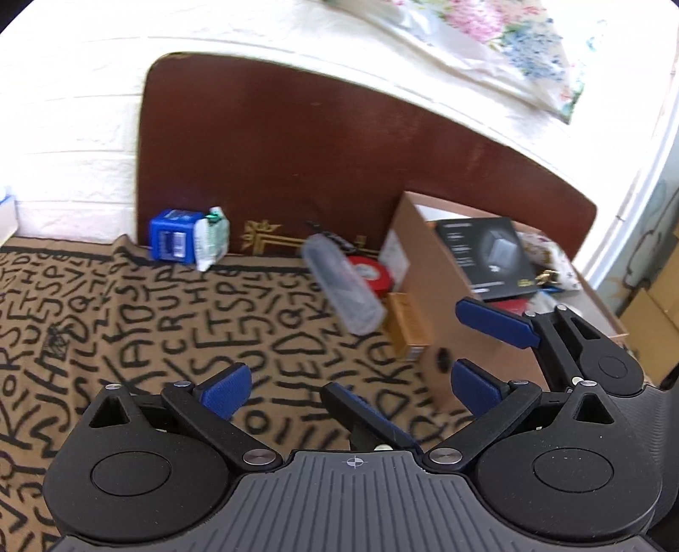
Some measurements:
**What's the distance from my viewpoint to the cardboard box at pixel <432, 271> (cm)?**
33.9 cm

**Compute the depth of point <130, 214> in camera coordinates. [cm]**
35.4 cm

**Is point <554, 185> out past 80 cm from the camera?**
nope

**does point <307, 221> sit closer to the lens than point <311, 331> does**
nope

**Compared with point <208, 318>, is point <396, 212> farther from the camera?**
yep

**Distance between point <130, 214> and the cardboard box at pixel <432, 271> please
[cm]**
40.6 cm

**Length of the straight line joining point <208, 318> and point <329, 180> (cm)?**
22.9 cm

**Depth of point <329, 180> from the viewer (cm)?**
39.6 cm

